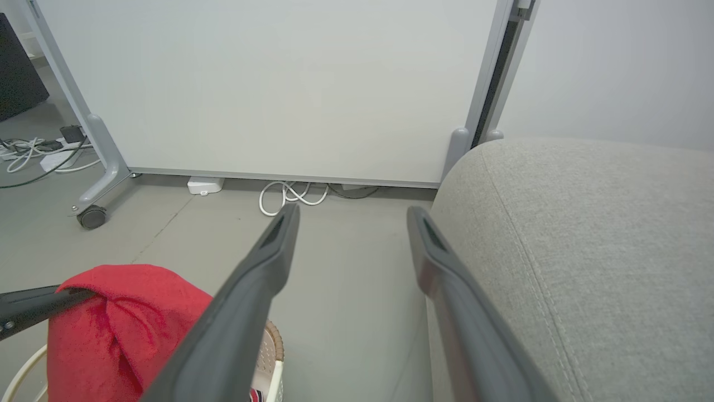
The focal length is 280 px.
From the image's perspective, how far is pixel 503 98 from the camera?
58.6 centimetres

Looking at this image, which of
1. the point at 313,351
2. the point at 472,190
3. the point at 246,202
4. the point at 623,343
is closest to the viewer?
the point at 623,343

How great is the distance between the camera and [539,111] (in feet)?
1.954

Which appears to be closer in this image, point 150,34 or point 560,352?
point 560,352

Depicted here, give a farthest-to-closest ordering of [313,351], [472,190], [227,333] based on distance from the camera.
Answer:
[313,351] → [472,190] → [227,333]

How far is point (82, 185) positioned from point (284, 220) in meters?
1.124

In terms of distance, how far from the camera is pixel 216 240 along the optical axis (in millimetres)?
666

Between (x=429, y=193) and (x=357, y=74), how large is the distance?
41.7cm

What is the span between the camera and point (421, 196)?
0.817 m

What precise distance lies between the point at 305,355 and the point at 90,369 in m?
0.315

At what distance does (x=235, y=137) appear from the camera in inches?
27.35

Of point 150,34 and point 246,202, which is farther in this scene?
point 246,202

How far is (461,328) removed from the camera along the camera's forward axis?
6.1 cm

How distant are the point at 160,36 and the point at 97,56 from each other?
178 mm

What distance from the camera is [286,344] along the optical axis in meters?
0.476

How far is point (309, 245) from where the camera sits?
0.659 metres

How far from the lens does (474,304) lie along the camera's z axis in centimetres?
6.5

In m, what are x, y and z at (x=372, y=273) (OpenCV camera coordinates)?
(0.039, 0.165, 0.597)

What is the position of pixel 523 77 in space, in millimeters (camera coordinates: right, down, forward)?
(349, -250, 554)

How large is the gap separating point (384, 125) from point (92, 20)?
668 millimetres

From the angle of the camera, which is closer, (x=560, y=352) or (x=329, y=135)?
(x=560, y=352)

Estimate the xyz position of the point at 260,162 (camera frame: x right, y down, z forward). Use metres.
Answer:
(-0.255, -0.097, 0.738)

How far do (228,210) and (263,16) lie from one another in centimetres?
48.2
